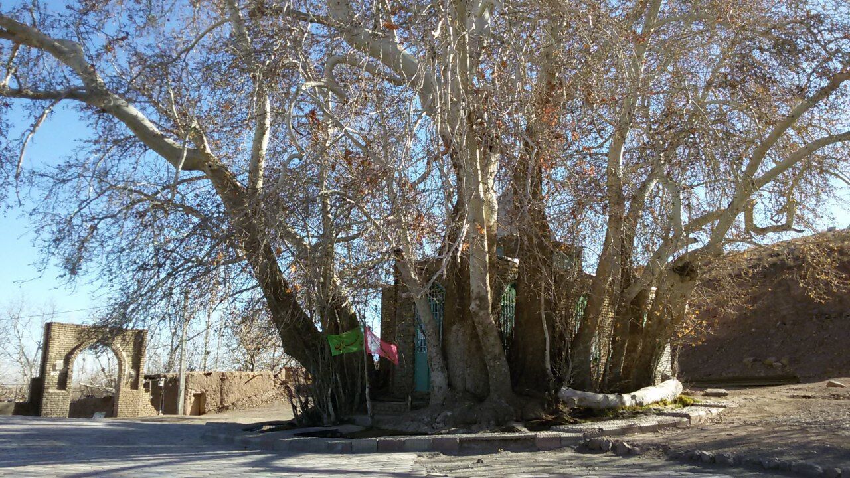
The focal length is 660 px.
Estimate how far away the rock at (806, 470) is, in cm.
671.1
